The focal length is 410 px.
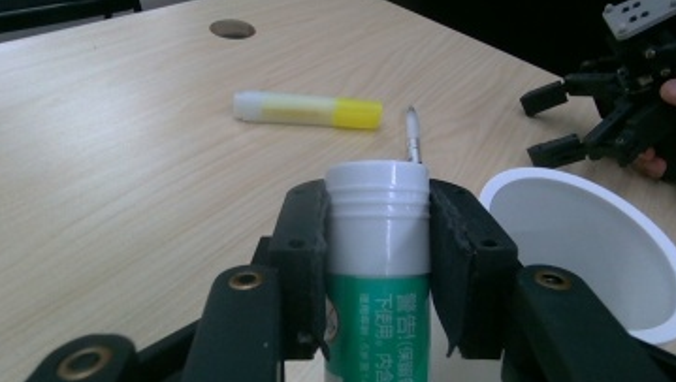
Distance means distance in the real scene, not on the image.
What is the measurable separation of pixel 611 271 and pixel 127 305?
241 millimetres

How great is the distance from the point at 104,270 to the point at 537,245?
0.23m

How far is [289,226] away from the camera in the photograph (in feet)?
0.27

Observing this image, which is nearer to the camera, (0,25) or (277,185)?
(277,185)

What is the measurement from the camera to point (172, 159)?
0.29m

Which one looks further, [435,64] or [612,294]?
[435,64]

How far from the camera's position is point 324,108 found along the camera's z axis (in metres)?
0.33

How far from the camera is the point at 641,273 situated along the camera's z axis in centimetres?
17.7

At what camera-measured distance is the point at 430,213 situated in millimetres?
96

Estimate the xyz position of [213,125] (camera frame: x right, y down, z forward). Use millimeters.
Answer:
(-100, -53, 329)

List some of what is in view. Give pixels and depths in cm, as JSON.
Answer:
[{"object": "green tube", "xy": [377, 273], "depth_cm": 8.7}]

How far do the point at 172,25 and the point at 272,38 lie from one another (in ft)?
0.35

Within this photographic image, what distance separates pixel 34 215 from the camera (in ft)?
0.80

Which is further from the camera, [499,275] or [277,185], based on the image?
[277,185]

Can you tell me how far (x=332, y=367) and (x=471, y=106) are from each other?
378 mm

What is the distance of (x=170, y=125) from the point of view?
1.051 ft

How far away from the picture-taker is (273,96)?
328 millimetres

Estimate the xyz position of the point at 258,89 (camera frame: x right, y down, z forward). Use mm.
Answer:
(-73, -94, 375)
